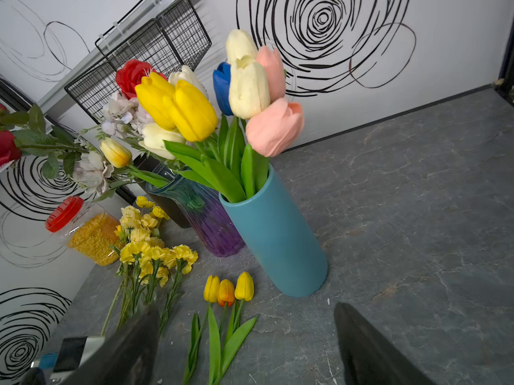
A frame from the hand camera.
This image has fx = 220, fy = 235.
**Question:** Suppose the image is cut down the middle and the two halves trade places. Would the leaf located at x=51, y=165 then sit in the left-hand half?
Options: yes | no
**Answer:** no

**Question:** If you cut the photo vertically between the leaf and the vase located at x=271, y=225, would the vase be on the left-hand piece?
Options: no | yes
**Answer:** no

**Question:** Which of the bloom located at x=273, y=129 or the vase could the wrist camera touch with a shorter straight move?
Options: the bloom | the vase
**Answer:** the bloom

